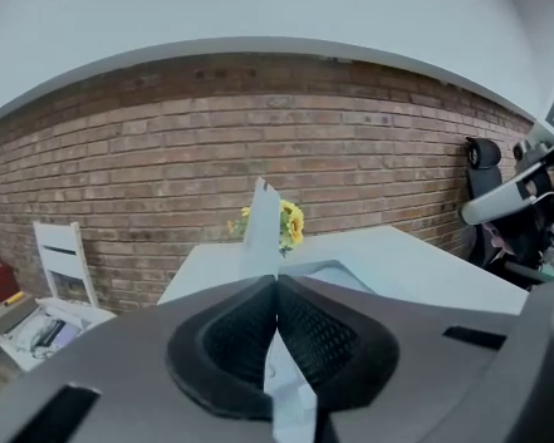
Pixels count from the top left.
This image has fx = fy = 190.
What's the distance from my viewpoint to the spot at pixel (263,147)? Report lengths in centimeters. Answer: 62.3cm
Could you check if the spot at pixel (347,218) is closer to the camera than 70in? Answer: yes
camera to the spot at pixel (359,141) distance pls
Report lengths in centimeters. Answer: 65.7cm
